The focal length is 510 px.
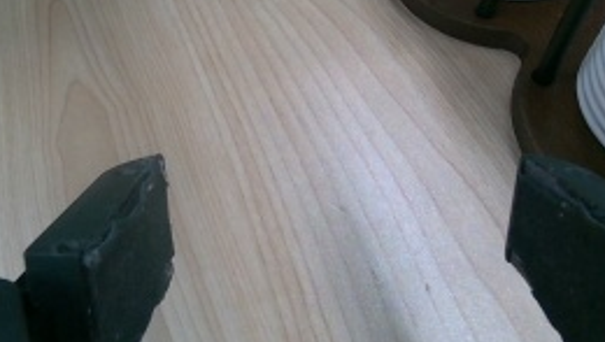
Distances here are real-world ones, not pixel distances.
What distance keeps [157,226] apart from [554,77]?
0.156 meters

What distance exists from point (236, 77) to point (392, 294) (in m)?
0.109

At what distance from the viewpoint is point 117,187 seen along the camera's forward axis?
87 millimetres

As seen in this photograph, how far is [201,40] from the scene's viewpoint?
225 mm

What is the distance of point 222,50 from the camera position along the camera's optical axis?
22.1 centimetres

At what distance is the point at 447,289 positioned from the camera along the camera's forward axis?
0.164m

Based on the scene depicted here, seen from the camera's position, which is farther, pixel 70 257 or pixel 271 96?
pixel 271 96

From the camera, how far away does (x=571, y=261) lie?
0.080m

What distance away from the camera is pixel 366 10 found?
22.6 centimetres

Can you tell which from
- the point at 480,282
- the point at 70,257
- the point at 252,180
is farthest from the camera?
the point at 252,180

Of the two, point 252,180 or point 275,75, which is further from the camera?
point 275,75

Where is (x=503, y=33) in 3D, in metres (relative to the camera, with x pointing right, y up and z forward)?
(0.081, 0.055, 0.202)

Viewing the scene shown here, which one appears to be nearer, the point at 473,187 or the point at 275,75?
the point at 473,187

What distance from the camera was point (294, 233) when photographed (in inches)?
6.99

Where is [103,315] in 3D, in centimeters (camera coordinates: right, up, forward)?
(-2.8, -2.0, 7.1)

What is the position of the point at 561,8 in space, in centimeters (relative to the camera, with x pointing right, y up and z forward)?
(10.5, 6.6, 20.2)

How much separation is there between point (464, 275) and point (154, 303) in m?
0.109

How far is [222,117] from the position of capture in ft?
0.668

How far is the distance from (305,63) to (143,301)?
0.147 m

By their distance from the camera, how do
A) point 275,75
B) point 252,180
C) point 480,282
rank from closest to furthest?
point 480,282
point 252,180
point 275,75

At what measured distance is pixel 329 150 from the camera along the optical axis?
19.3cm

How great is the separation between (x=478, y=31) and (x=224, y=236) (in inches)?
5.11
